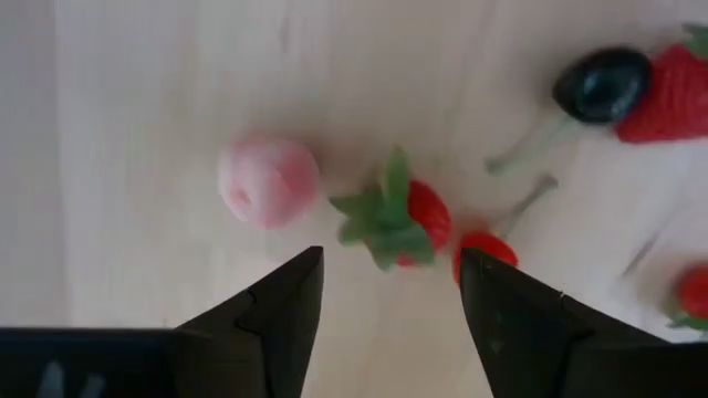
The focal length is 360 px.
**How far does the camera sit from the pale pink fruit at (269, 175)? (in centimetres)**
11.3 cm.

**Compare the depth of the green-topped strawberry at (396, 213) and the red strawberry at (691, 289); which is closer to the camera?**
The green-topped strawberry.

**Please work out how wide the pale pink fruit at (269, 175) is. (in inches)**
1.3 in.

